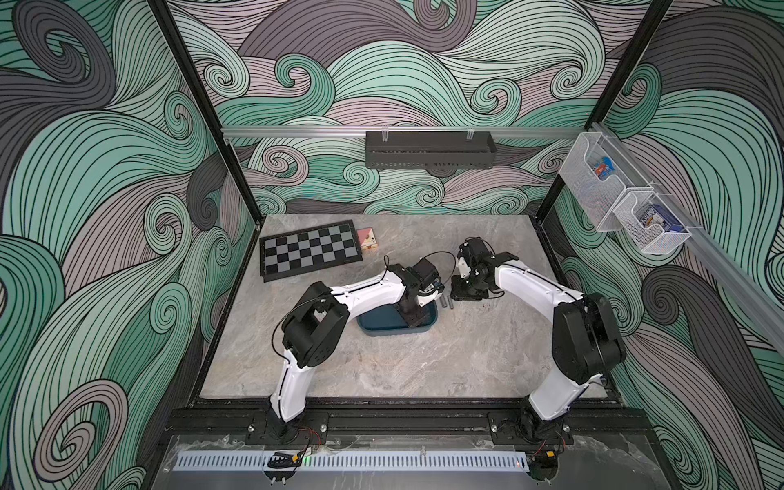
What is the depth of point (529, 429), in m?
0.652
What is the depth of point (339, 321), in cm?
49.3
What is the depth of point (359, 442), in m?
0.737
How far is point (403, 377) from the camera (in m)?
0.834
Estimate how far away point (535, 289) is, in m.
0.561
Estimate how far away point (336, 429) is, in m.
0.759
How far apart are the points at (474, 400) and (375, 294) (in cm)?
48.2
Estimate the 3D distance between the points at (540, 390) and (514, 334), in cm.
30.3
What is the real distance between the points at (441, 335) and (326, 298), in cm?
49.8
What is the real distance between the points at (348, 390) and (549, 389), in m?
0.495
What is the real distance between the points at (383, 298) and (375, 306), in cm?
2.3
